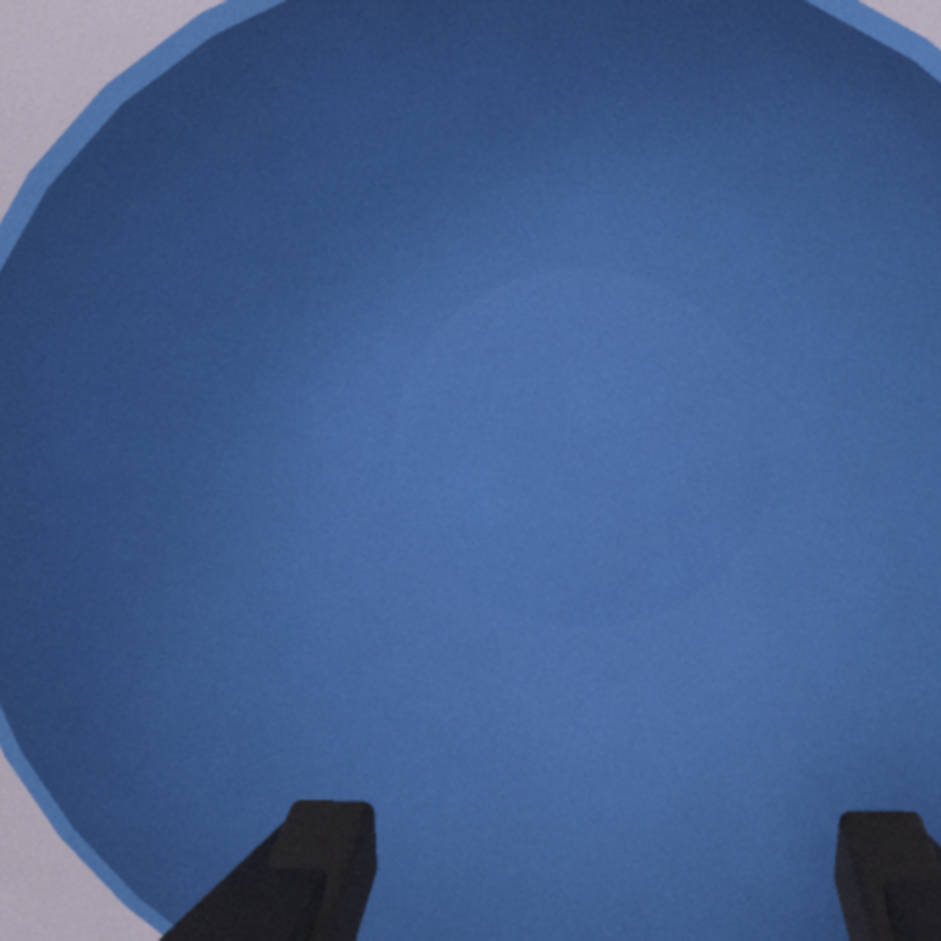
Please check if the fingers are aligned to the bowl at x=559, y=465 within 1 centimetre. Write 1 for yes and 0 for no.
0
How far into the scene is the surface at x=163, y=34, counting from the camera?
22 centimetres
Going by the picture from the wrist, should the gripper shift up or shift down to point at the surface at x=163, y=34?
up
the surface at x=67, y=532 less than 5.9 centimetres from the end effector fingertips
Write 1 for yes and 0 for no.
0
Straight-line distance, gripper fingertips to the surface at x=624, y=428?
15 centimetres
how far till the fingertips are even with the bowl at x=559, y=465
15 centimetres
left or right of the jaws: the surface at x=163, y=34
left
